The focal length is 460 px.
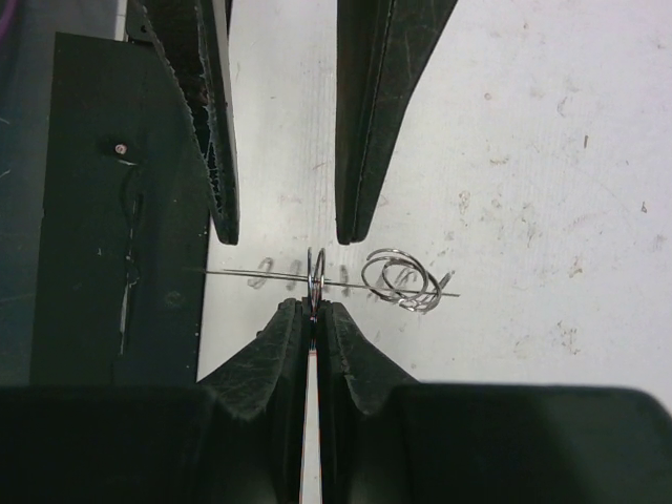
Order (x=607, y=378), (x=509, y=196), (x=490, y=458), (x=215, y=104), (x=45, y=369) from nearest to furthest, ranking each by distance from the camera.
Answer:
(x=490, y=458), (x=215, y=104), (x=45, y=369), (x=509, y=196), (x=607, y=378)

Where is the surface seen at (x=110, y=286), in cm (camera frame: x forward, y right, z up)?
(37.0, -18.7, -2.8)

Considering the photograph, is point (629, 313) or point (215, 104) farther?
point (629, 313)

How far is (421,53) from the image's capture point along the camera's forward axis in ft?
0.296

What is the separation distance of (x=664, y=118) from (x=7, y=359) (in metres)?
0.646

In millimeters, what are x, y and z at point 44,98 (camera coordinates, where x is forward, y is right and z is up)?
(355, -235, 124)

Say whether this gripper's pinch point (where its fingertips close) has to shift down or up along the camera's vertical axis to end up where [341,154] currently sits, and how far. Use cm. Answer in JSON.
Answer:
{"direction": "up", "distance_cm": 4.1}

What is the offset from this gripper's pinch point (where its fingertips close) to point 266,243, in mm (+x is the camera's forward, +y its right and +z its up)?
(245, -53, 26)

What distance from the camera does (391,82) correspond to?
9.2cm

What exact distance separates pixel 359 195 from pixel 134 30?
346 millimetres

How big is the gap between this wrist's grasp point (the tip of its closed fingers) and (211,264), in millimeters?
257

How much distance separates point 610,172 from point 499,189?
121mm

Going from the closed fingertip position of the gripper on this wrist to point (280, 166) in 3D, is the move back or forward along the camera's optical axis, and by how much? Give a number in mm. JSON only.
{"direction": "forward", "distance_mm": 245}

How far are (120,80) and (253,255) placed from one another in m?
0.179

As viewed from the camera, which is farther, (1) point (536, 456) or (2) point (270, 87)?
(2) point (270, 87)

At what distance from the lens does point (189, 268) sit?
382 mm

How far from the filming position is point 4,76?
349mm

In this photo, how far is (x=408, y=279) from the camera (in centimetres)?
42.1

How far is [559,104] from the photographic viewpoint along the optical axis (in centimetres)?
44.1

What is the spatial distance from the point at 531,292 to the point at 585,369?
100mm

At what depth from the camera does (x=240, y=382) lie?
0.259 feet

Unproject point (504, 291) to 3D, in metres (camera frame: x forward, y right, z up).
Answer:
(0.439, 0.160, -0.037)

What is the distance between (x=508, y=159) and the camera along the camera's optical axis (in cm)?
43.4

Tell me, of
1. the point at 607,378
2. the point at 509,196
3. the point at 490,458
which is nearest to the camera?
the point at 490,458

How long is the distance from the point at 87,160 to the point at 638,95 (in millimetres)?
518

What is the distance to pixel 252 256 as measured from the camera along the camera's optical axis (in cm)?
39.3

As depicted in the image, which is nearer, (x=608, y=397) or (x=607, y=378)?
(x=608, y=397)
